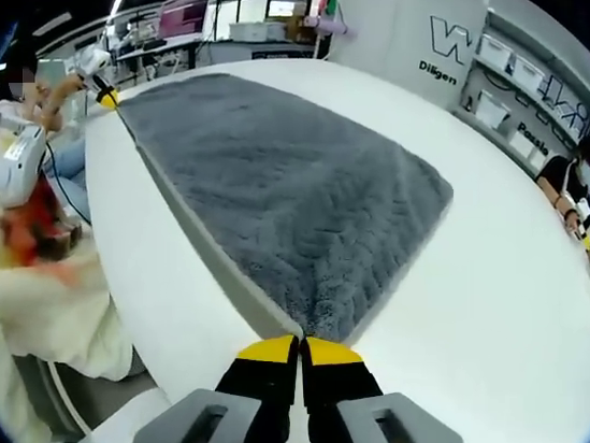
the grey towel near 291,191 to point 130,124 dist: 14.4 inches
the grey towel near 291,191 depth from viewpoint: 8.8 inches
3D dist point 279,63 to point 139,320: 39.2 inches
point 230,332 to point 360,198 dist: 6.8 inches
